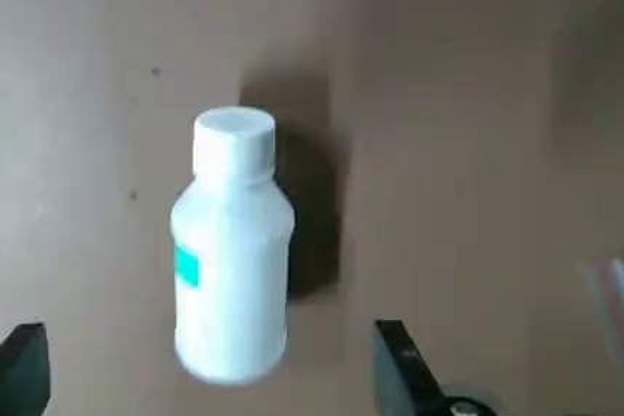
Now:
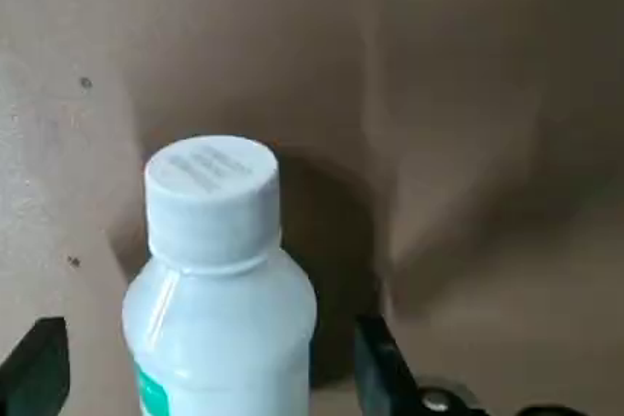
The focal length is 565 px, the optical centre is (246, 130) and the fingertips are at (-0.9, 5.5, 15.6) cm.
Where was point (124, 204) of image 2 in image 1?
[172, 155]
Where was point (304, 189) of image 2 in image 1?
[289, 149]
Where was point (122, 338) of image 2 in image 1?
[169, 235]
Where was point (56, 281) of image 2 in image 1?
[120, 208]
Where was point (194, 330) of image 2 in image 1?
[216, 219]
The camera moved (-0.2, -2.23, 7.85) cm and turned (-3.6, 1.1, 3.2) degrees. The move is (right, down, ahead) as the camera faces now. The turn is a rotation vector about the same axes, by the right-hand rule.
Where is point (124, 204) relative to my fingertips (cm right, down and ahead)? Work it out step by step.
Match in image 1: (172, 155)
Lens distortion: small
With the camera's turn undone = (172, 155) rotated by (3.6, -1.1, -3.2) degrees = (162, 124)
Disparity in y = 124 - 204 = -80 px
Pixels from centre = 124 - 130 = -6 px
Depth = (focal length * move down - pixels from centre * move ahead) / disparity = (565 * (-2.23) - (-6) * 7.85) / (-80) = (-1259.95 - (-47.1)) / (-80) = -1212.85 / (-80) = 15.2 cm
Right of the camera = (x - centre x) * depth / focal length = (124 - 246) * 15.2 / 565 = -3.3 cm
Down from the camera = (y - centre y) * depth / focal length = (204 - 130) * 15.2 / 565 = 2.0 cm
Offset = (right, down, depth) - fingertips = (-3.3, 2.0, 15.2) - (-0.9, 5.5, 15.6) = (-2.4, -3.5, -0.4) cm
Is that point where the fingertips would close? no
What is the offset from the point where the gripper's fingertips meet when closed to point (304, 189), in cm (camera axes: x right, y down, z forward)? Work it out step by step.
Match in image 1: (289, 149)
Lens distortion: small
With the camera's turn undone = (289, 149) rotated by (3.6, -1.1, -3.2) degrees = (278, 111)
Disparity in y = 111 - 189 = -78 px
Pixels from centre = 111 - 130 = -19 px
Depth = (focal length * move down - pixels from centre * move ahead) / disparity = (565 * (-2.23) - (-19) * 7.85) / (-78) = (-1259.95 - (-149.15)) / (-78) = -1110.8 / (-78) = 14.2 cm
Right of the camera = (x - centre x) * depth / focal length = (304 - 246) * 14.2 / 565 = 1.5 cm
Down from the camera = (y - centre y) * depth / focal length = (189 - 130) * 14.2 / 565 = 1.5 cm
Offset = (right, down, depth) - fingertips = (1.5, 1.5, 14.2) - (-0.9, 5.5, 15.6) = (2.4, -4.0, -1.4) cm
Is that point where the fingertips would close? no
